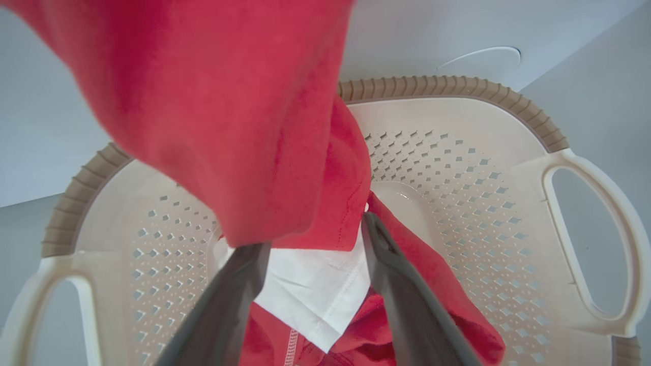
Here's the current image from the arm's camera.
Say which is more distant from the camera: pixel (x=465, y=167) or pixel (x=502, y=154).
Pixel (x=465, y=167).

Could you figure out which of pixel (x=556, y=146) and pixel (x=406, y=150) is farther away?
Pixel (x=406, y=150).

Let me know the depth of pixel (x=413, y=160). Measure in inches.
8.4 inches.

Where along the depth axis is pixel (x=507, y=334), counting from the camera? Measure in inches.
7.2 inches.

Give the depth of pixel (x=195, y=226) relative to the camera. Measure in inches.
7.8 inches.

